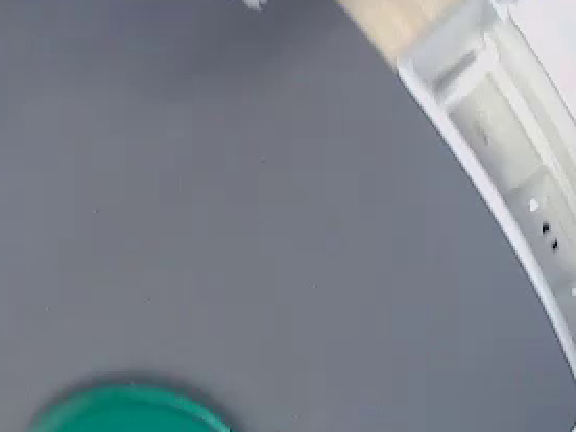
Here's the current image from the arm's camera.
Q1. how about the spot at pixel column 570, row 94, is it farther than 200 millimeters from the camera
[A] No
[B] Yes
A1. B

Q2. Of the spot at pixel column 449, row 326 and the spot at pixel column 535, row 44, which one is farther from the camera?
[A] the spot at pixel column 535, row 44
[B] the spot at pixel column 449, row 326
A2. A

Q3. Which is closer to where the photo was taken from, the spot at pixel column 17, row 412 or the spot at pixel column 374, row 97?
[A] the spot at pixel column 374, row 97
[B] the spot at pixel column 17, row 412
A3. B

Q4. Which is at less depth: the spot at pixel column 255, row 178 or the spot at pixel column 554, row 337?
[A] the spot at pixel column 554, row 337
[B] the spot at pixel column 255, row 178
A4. B

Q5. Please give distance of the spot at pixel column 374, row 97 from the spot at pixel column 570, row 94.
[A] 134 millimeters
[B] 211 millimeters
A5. A

